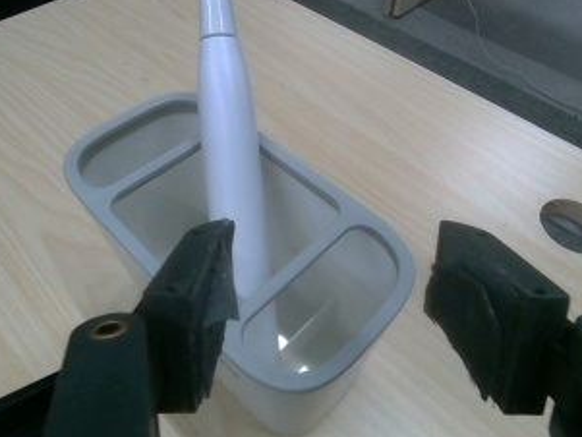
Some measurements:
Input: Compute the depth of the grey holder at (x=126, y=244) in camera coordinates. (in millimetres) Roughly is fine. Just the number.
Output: 155
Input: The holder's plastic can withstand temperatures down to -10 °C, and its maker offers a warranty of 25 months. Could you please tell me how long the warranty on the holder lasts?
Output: The warranty on the holder lasts 25 months.
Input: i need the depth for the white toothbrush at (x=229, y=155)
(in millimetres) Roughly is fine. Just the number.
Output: 171
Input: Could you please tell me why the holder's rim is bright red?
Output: The holder's rim is actually grey, not bright red.
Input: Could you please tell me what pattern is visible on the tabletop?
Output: The tabletop has a light wood-grain pattern.
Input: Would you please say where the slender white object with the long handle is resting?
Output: It is standing in the divided holder.
